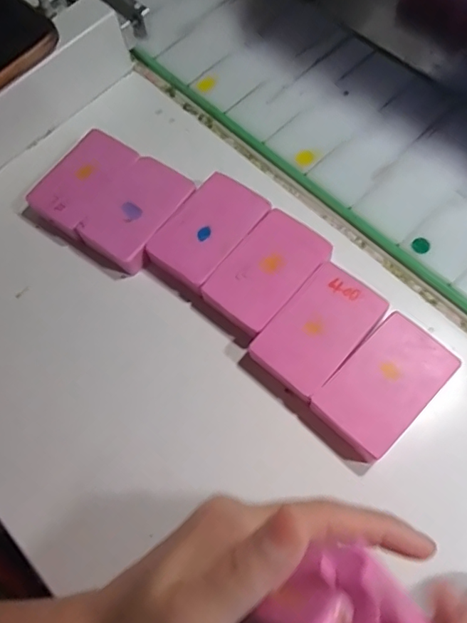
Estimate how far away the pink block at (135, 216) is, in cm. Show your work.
Opposite edges: (165, 165), (103, 257)
True size ≈ 7.0 cm
Apparent size = √((165 − 103)² + (257 − 165)²) = 111 px
Focal length ≈ 490 px
Depth = focal length × true size ÷ apparent size = 490 × 7.0 ÷ 111 = 30.9 cm
